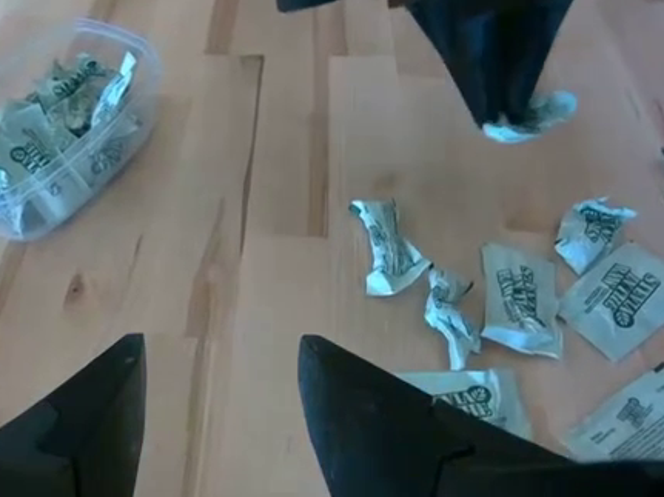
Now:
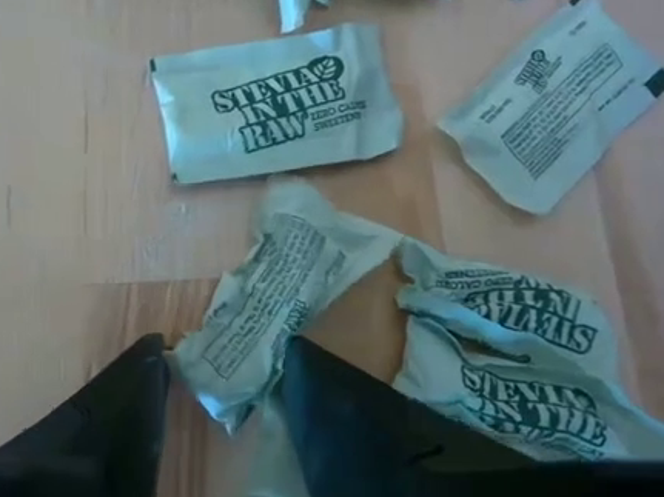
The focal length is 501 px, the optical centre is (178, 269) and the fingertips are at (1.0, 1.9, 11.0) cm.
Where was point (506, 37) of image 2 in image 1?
[607, 386]
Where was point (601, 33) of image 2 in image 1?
out of view
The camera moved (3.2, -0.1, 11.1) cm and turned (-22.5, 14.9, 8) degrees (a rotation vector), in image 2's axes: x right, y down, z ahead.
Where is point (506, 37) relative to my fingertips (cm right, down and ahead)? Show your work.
Match in image 1: (607, 386)
Lens distortion: small
Corrected for the turn = (607, 386) rotated by (22.5, -14.9, -8) degrees = (418, 140)
Parallax in y = 140 − 37 = 103 px
Pixels from centre = 140 − 269 = -129 px
Depth = (focal length × move down − pixels from centre × move ahead) ÷ parallax = (501 × (-0.1) − (-129) × 11.1) ÷ 103 = (-50.1 − (-1431.9)) ÷ 103 = 1381.8 ÷ 103 = 13.4 cm
Right of the camera ≈ 8.9 cm
Down from the camera ≈ -6.3 cm
Offset = (right, down, depth) − fingertips = (8.9, -6.3, 13.4) − (1.0, 1.9, 11.0) = (7.9, -8.2, 2.4) cm
Would closing now pinch that exact spot? no
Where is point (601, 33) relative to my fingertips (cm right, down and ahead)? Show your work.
Match in image 1: out of view, so can't triangulate
Depth ≈ 13.0 cm
Right of the camera = (x − centre x) × depth ÷ focal length = (601 − 178) × 13.0 ÷ 501 = 11.0 cm
Down from the camera = (y − centre y) × depth ÷ focal length = (33 − 269) × 13.0 ÷ 501 = -6.1 cm
Offset = (right, down, depth) − fingertips = (11.0, -6.1, 13.0) − (1.0, 1.9, 11.0) = (10.0, -8.0, 2.0) cm
Would closing now pinch that exact spot? no
